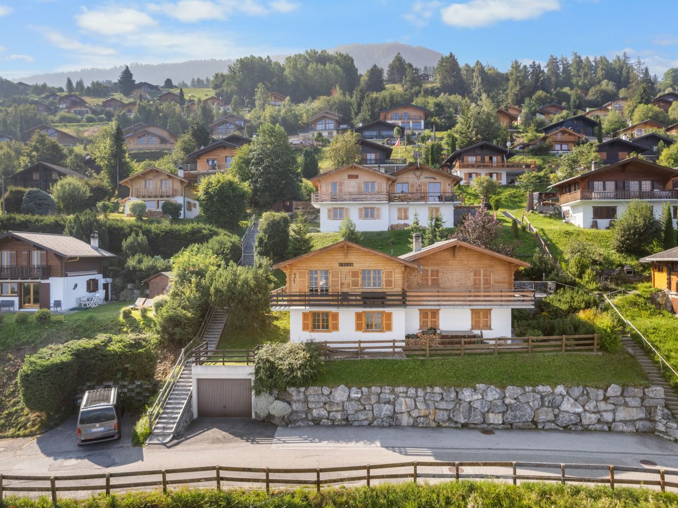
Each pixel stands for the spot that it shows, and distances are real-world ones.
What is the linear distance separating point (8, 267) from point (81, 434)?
63.1ft

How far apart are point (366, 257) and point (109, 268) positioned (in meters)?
24.3

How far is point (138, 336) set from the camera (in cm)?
2531

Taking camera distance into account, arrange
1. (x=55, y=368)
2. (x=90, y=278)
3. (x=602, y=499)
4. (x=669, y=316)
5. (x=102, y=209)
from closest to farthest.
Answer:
(x=602, y=499) < (x=55, y=368) < (x=669, y=316) < (x=90, y=278) < (x=102, y=209)

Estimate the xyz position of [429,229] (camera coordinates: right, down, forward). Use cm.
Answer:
(808, -221, 4133)

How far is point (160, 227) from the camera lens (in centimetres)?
4492

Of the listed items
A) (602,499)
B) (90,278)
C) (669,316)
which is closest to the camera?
(602,499)

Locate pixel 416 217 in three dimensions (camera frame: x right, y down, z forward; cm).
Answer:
(777, -371, 4608)

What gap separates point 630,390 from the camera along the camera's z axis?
22.3 meters

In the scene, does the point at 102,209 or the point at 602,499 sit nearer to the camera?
the point at 602,499

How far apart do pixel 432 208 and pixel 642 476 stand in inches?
1270

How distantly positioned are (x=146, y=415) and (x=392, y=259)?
15.0 meters

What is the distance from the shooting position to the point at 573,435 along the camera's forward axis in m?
21.6

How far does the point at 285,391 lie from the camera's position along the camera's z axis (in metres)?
22.8

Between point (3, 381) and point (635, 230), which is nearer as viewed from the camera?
point (3, 381)

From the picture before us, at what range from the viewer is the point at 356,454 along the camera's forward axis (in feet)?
63.4

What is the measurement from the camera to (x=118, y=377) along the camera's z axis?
23.8m

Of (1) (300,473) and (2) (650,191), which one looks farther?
(2) (650,191)

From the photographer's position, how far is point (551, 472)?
17457mm

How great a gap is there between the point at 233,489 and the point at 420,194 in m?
35.8

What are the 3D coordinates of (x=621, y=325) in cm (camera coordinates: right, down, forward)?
(1661, 423, 2713)

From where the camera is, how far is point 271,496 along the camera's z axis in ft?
51.4

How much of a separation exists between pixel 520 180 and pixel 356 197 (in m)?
25.4
